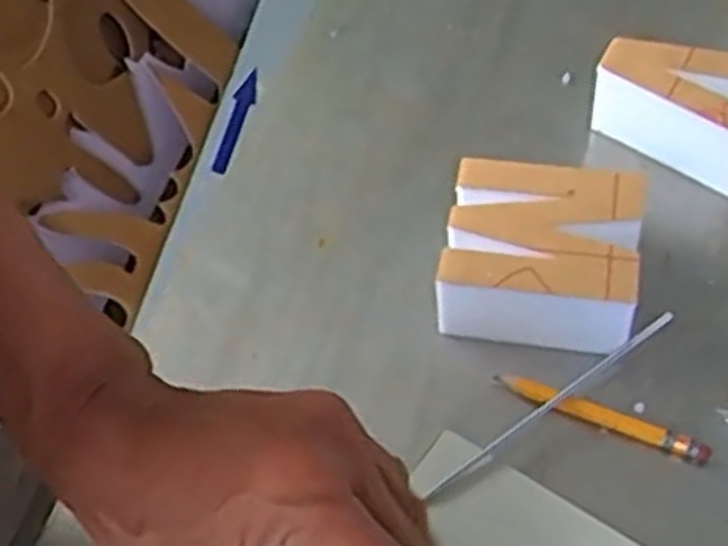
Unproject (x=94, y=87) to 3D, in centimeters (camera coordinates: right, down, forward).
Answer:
(-38.3, -26.5, 142.9)

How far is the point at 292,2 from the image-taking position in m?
1.728

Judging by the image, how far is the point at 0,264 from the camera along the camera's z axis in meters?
0.321

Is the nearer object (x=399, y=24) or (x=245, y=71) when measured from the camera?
(x=399, y=24)

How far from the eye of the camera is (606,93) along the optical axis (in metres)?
0.490

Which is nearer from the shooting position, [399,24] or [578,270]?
[578,270]

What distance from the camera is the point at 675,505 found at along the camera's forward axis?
1.291 feet

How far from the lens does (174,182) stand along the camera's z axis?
4.914 ft

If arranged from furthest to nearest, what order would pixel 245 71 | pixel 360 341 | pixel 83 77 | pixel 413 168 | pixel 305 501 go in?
pixel 245 71 > pixel 83 77 > pixel 413 168 > pixel 360 341 > pixel 305 501

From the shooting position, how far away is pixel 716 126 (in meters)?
0.458

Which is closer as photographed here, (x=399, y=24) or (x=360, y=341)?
(x=360, y=341)

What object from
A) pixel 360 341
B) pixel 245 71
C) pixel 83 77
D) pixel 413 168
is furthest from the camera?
pixel 245 71

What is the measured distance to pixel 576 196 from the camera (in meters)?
0.435

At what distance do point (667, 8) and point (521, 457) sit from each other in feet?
1.057

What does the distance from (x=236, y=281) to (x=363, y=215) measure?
73mm

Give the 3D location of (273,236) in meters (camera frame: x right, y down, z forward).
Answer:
(-0.044, -0.018, 0.493)

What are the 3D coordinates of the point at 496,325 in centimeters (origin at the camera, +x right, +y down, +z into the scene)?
(5.8, 2.3, 43.4)

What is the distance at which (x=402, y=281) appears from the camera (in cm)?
47.2

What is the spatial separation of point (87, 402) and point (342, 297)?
17.0 cm

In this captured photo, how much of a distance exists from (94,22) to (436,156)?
41.65 inches

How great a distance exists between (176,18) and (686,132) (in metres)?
1.218

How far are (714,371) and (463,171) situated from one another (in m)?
0.141

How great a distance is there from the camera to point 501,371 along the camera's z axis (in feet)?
1.423
